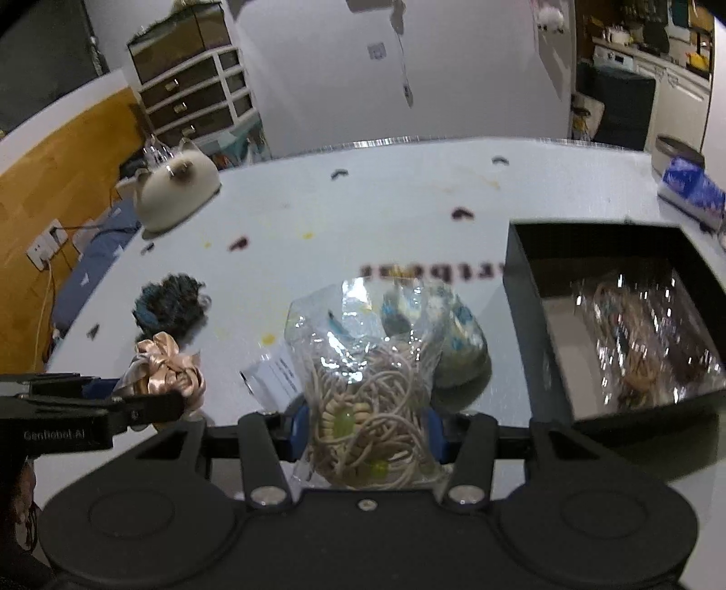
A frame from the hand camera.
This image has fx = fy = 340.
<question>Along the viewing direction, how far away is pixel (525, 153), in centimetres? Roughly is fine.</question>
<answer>Roughly 49 cm</answer>
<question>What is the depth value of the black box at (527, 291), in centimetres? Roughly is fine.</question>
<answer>Roughly 23 cm</answer>
